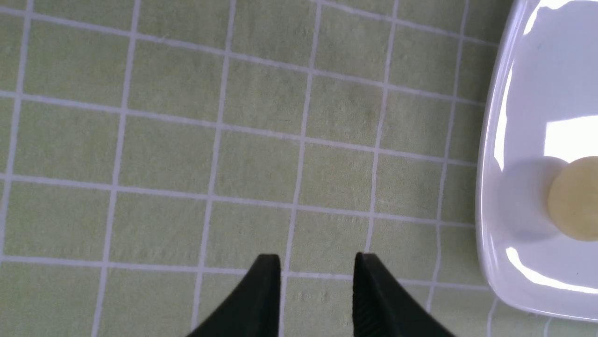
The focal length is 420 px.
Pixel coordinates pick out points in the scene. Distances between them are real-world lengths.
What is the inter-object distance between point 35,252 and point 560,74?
1.079 feet

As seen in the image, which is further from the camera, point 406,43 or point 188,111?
point 406,43

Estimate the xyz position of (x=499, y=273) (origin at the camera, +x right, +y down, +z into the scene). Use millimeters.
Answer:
(123, 62, 263)

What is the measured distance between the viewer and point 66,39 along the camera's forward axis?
20.7 cm

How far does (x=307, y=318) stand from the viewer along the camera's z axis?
0.796 ft

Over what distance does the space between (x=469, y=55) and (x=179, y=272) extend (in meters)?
0.218

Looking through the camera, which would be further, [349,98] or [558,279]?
[558,279]

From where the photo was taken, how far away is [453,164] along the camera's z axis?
0.267 m

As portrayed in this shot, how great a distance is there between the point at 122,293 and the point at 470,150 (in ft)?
0.721

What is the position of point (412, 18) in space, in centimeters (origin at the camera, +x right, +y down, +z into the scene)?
(6.7, -9.4, 25.7)

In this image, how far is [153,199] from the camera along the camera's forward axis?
0.219 m

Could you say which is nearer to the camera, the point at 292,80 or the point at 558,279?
the point at 292,80

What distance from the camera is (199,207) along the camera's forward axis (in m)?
0.225

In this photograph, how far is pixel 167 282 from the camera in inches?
8.71

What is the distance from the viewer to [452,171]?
0.267 meters

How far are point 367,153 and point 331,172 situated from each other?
0.026 meters

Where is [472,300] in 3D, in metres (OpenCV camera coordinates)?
(0.109, 0.081, 0.272)

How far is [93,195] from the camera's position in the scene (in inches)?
8.31

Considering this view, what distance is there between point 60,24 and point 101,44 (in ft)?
0.066

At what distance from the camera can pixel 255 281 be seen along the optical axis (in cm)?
9.6

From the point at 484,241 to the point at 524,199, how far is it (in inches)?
1.84
